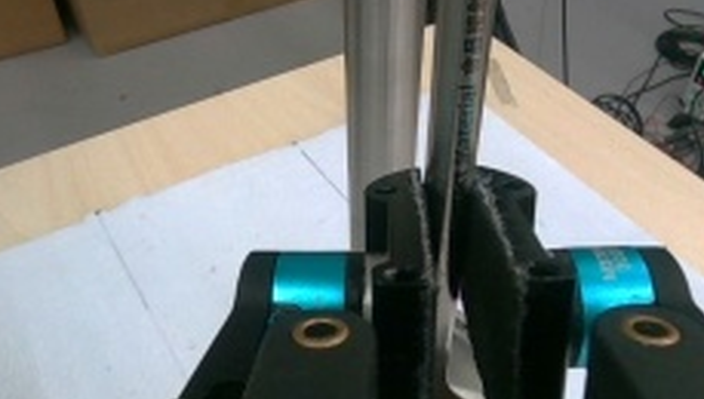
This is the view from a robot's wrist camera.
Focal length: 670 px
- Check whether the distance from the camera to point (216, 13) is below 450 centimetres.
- yes
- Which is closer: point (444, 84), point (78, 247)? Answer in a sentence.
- When point (444, 84) and point (78, 247) are compared by distance to the camera, the closer is point (444, 84).
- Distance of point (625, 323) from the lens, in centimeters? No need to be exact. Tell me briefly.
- The image puts point (625, 323) at a depth of 7 centimetres.
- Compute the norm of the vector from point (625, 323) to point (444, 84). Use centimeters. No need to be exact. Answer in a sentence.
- The vector from point (625, 323) to point (444, 84) has a length of 4 centimetres.
